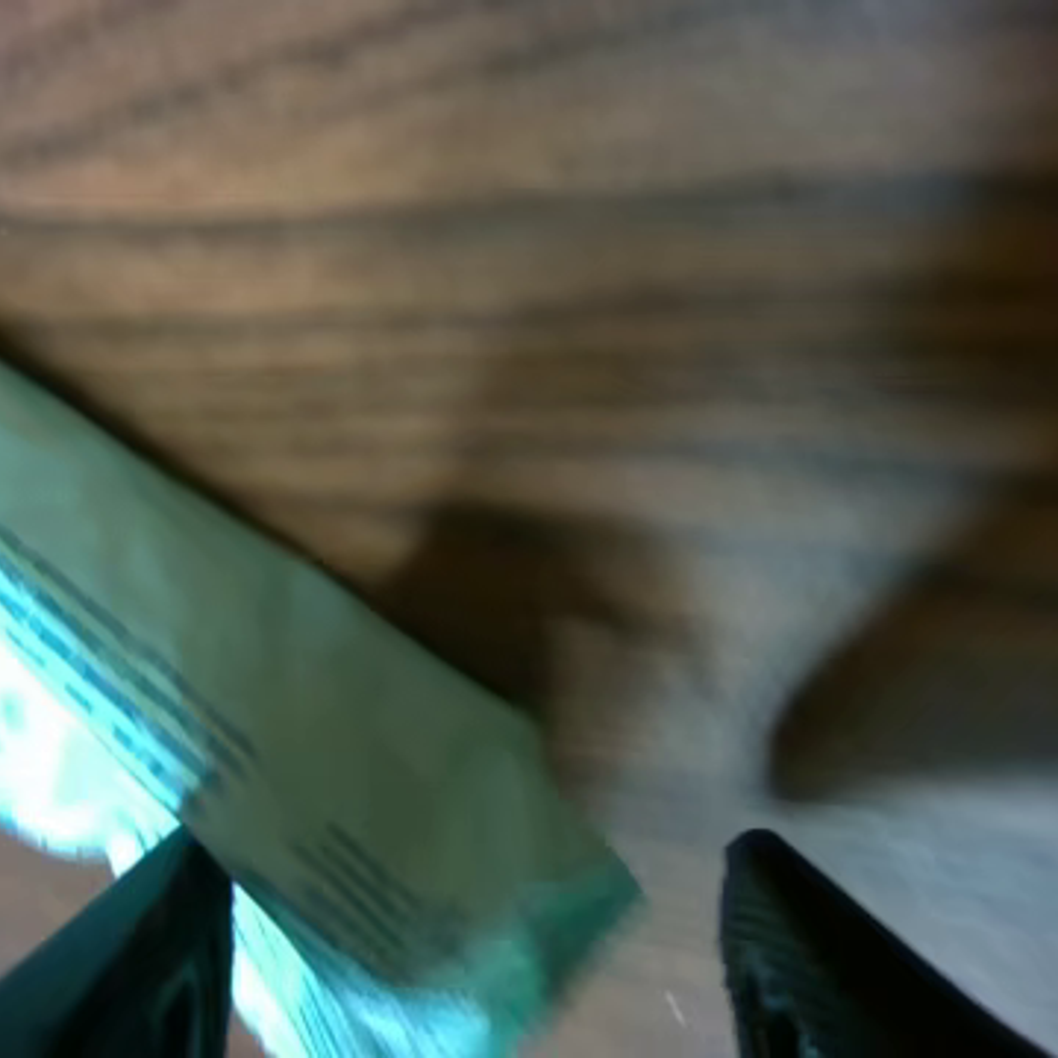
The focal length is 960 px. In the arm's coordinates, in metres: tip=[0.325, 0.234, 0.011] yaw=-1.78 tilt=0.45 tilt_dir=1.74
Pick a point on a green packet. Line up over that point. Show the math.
Green packet: pixel (95, 636)
Spot straight below the gripper: (501, 874)
Gap right in the picture ≈ -0.045 m
Gap up in the picture ≈ 0.017 m
Picture right, in the arm's axes = (cos(yaw), sin(yaw)) = (cos(-1.78), sin(-1.78)) = (-0.208, -0.978)
Picture up, in the arm's axes = (-sin(yaw), cos(yaw)) = (0.978, -0.208)
Move = gap right × picture right + gap up × picture up = -0.045 × (-0.208, -0.978) + 0.017 × (0.978, -0.208) = (0.026, 0.040) m
Goal = tip + move = (0.325, 0.234) + (0.026, 0.040) = (0.351, 0.274) m
Length of the move = √(0.026² + 0.040²) = 0.048 m
Lined up already (within 0.02 m)? 0.048 ≥ 0.02, so no
